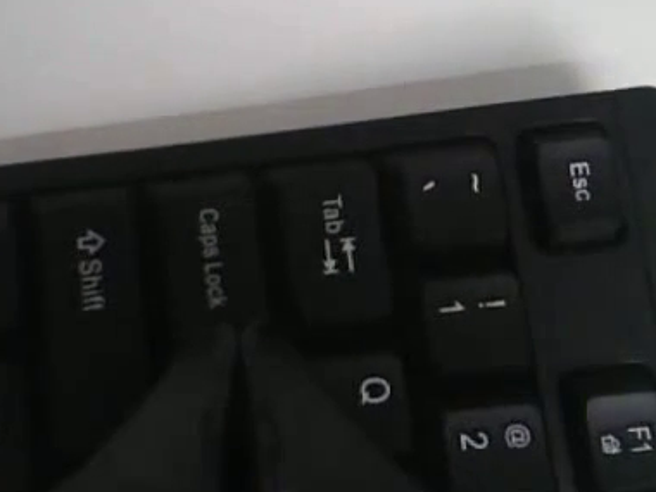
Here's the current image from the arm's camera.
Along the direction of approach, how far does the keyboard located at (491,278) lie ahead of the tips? Looking down the gripper's axis, the fingertips are behind the keyboard located at (491,278) by 15 millimeters.
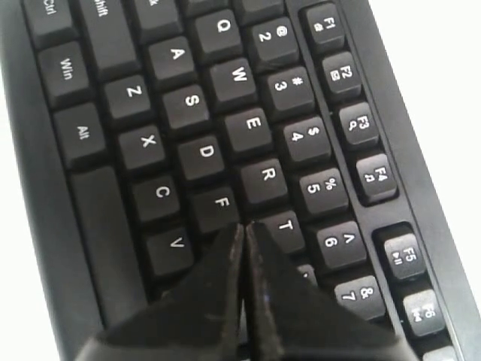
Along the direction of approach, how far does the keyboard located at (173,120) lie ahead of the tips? Looking down the gripper's axis, the fingertips are behind the keyboard located at (173,120) by 29 millimeters.
